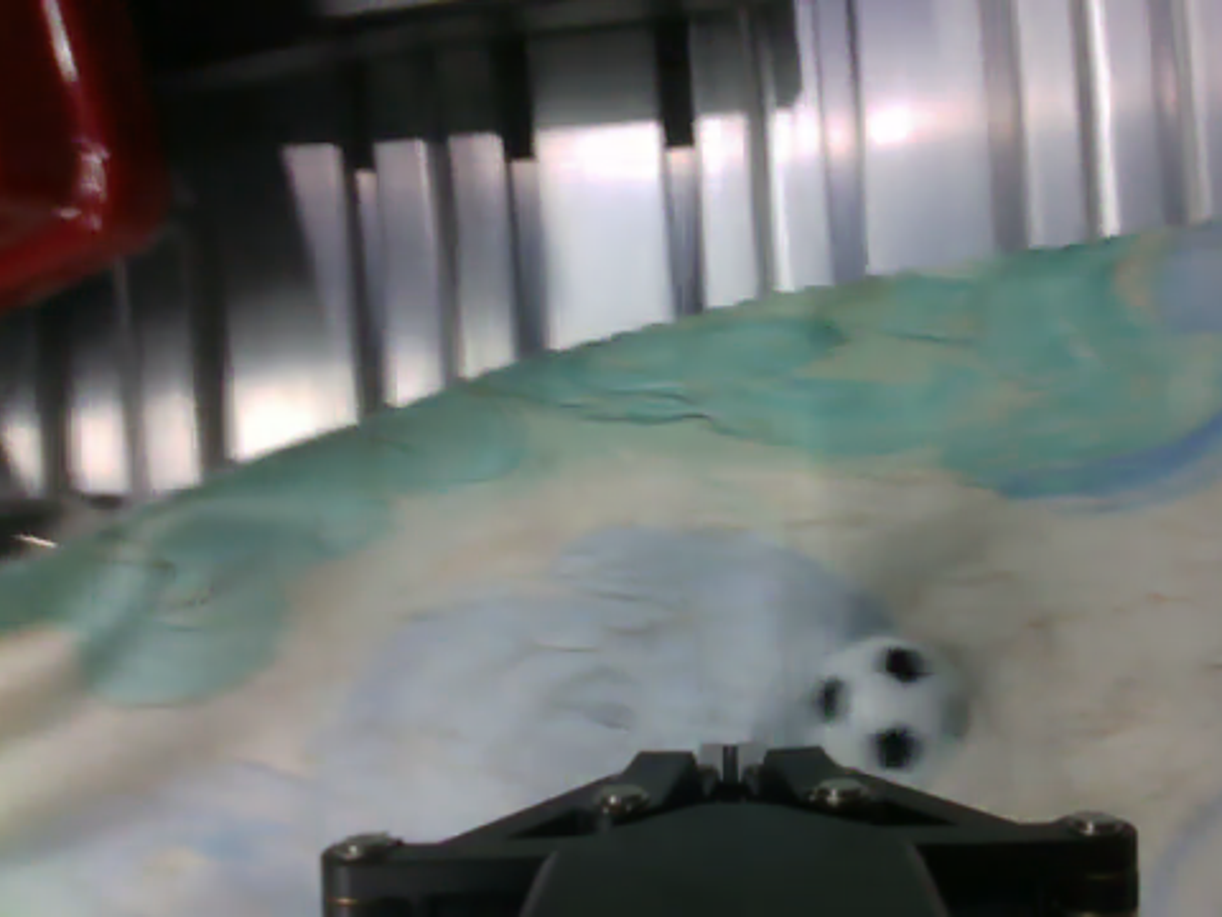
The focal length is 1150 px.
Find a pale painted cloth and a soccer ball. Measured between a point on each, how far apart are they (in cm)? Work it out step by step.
Pale painted cloth: pixel (1154, 462), depth ≈ 27.4 cm
Soccer ball: pixel (887, 701), depth ≈ 27.5 cm
Difference across the image ≈ 8.5 cm
Depth difference = 27.5 − 27.4 = 0.1 cm
Total distance = √(difference across the image² + depth difference²) = √(8.5² + 0.1²) = 8.5 cm
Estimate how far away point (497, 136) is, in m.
0.280
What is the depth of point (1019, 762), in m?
0.275
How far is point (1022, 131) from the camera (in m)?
0.276
